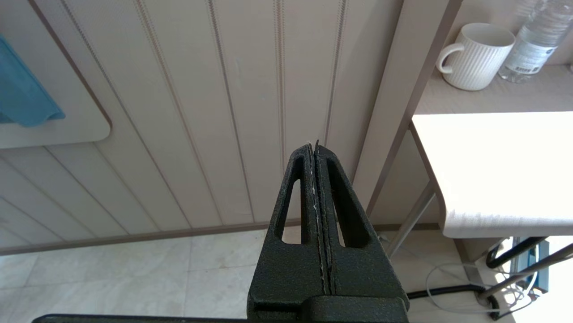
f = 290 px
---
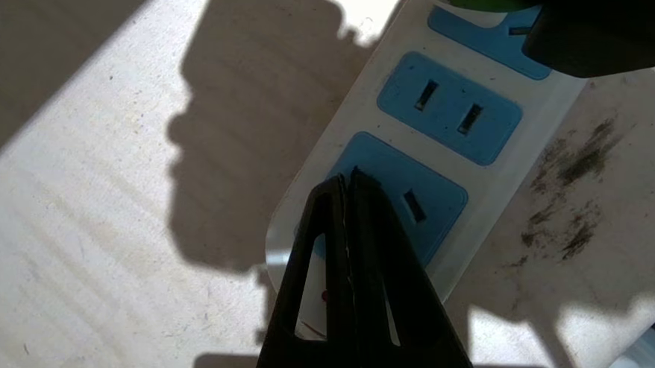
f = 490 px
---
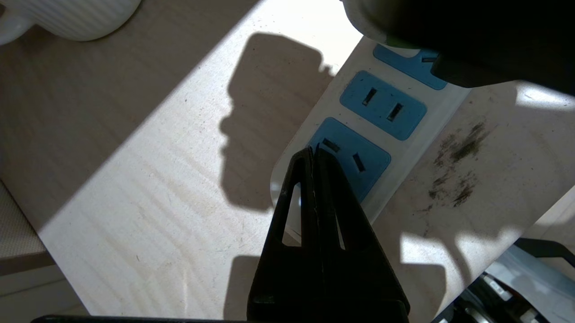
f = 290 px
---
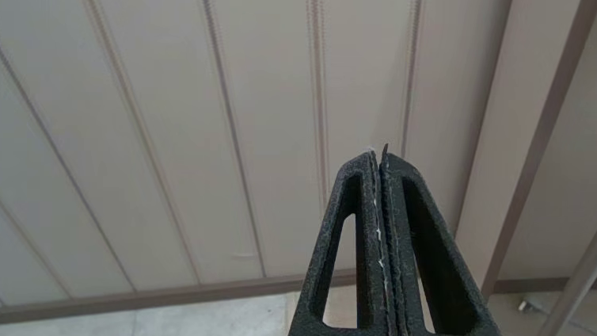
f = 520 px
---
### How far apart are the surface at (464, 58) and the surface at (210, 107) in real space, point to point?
Approximately 0.331 metres.

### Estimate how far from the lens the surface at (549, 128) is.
Approximately 0.525 metres.

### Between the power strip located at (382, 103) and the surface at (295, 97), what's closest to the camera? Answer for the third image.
The power strip located at (382, 103).

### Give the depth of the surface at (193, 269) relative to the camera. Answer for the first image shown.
Approximately 1.068 metres.

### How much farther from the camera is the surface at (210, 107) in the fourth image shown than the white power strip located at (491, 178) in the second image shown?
0.557 metres.

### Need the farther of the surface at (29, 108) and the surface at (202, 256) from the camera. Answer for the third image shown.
The surface at (29, 108).

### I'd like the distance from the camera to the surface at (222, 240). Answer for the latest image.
Approximately 0.876 metres.

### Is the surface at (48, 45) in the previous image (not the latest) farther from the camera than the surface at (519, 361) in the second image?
Yes.

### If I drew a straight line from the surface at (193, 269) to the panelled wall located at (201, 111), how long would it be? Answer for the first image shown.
Approximately 0.642 metres.

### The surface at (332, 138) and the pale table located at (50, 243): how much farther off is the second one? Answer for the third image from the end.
Approximately 0.041 metres.

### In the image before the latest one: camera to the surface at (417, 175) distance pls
Approximately 0.152 metres.

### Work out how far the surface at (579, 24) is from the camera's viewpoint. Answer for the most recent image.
Approximately 0.428 metres.

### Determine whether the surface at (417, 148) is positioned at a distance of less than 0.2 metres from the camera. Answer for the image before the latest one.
Yes.

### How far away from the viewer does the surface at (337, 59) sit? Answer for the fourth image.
Approximately 0.643 metres.

